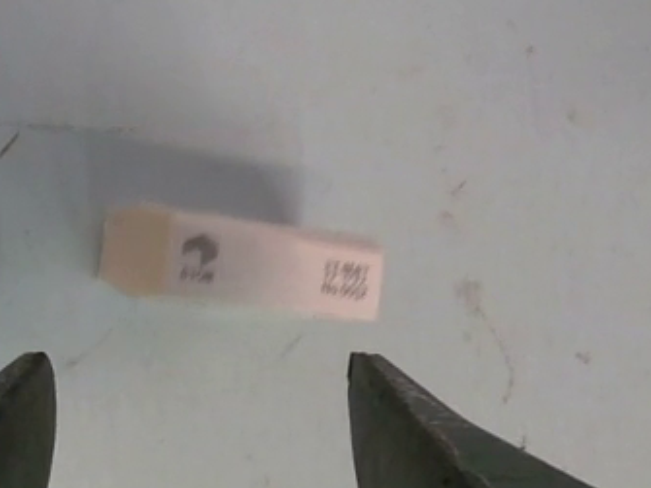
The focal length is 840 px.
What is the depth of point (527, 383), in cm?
25.2
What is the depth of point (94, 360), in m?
0.179
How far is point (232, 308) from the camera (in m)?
0.197
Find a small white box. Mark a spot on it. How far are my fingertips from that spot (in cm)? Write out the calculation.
Where the fingertips would meet: at (199, 370), depth ≈ 14.9 cm
Small white box: at (206, 257), depth ≈ 15.8 cm
Forward = object depth - fingertip depth = 15.8 - 14.9 = 0.9 cm
Right of the fingertips ≈ 0.1 cm
Down from the fingertips ≈ -2.0 cm
Straight-line distance = sqrt(forward^2 + right^2 + down^2) = sqrt(0.9^2 + 0.1^2 + (-2.0)^2) = 2.2 cm
